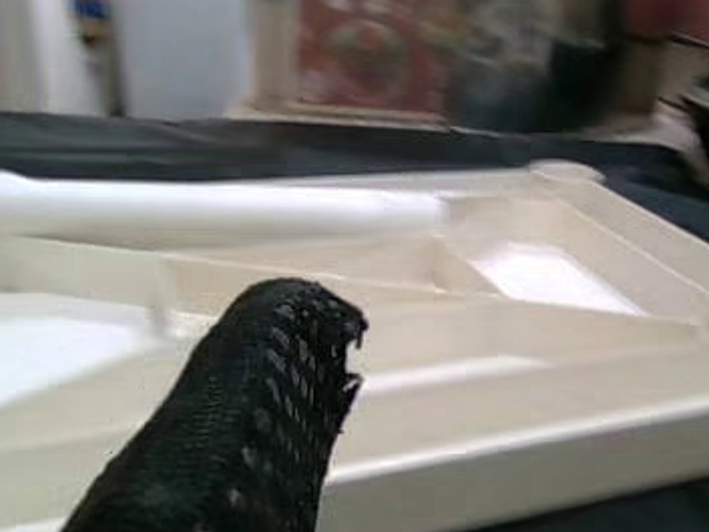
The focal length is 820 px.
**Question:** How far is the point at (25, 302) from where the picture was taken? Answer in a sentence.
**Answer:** The camera is 0.426 m from the point at (25, 302).

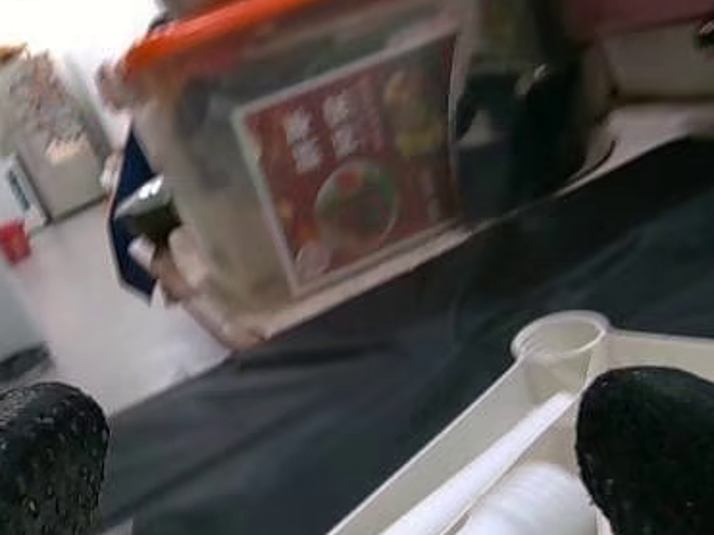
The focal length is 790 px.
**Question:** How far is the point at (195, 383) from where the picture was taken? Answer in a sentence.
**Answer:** The camera is 0.689 m from the point at (195, 383).

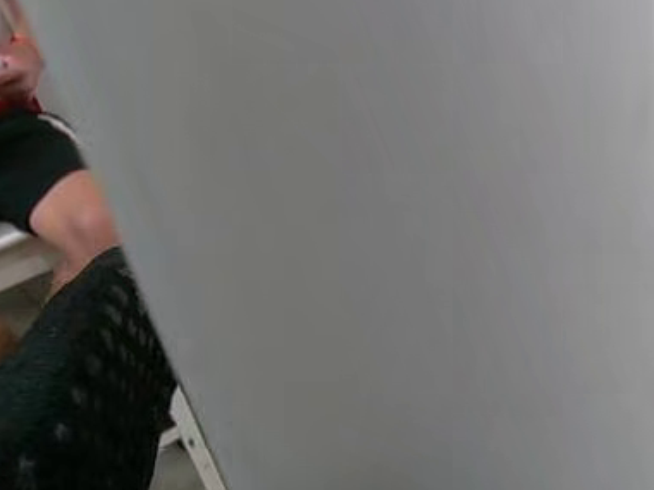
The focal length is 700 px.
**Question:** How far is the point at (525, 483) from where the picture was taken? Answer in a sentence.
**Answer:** The camera is 0.066 m from the point at (525, 483).

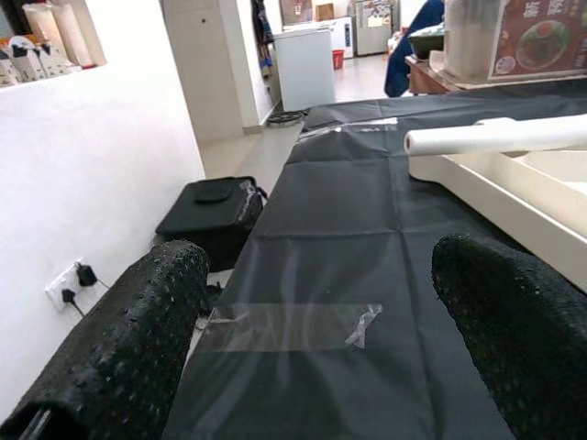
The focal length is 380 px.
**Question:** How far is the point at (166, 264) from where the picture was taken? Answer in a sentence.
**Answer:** The camera is 0.082 m from the point at (166, 264).

